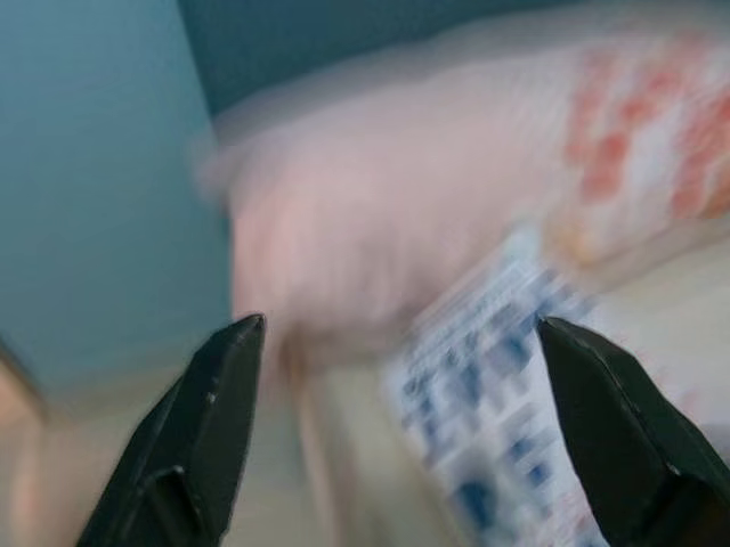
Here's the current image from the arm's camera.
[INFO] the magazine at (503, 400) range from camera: 27.5 centimeters
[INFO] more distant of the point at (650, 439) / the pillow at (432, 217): the pillow at (432, 217)
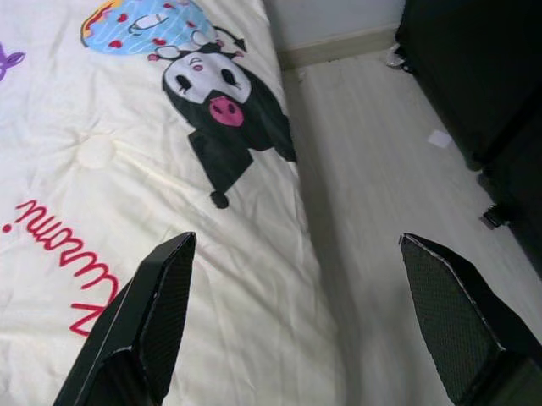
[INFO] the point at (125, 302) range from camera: 7.7 centimeters
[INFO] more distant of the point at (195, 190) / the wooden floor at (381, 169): the wooden floor at (381, 169)
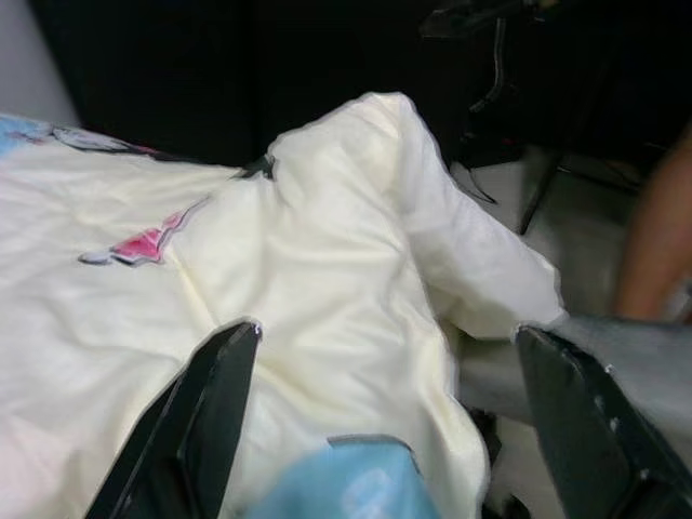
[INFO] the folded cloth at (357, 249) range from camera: 21.5 centimeters
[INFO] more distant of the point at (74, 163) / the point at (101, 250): the point at (74, 163)
